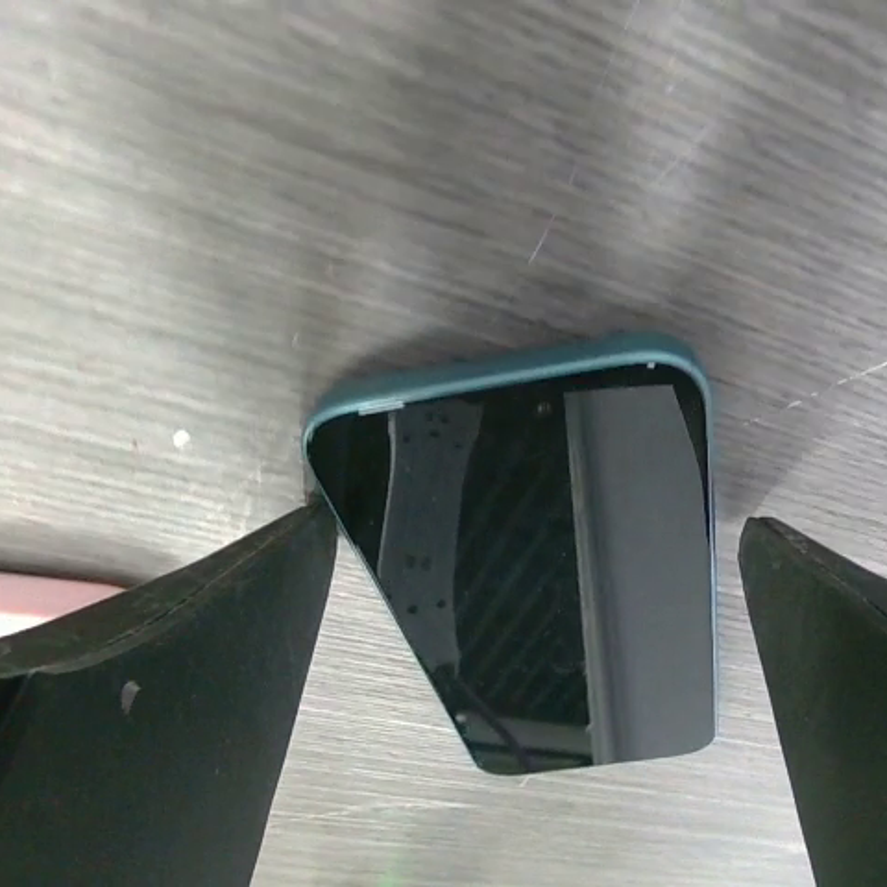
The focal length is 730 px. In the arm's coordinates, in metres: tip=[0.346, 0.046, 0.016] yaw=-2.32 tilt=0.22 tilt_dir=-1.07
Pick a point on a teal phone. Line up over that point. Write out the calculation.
Teal phone: at (525, 573)
Going straight down, the gripper lands at: (532, 530)
Gap right in the picture ≈ -0.002 m
Gap up in the picture ≈ -0.010 m
Picture right, in the arm's axes = (cos(yaw), sin(yaw)) = (cos(-2.32), sin(-2.32)) = (-0.681, -0.732)
Picture up, in the arm's axes = (-sin(yaw), cos(yaw)) = (0.732, -0.681)
Move = gap right · picture right + gap up · picture up = -0.002 · (-0.681, -0.732) + (-0.010) · (0.732, -0.681) = (-0.006, 0.008) m
Target = tip + move = (0.346, 0.046) + (-0.006, 0.008) = (0.340, 0.054) m
Length of the move = √((-0.006)² + 0.008²) = 0.010 m
Already lined up (within 0.02 m)? 0.010 < 0.02, so yes
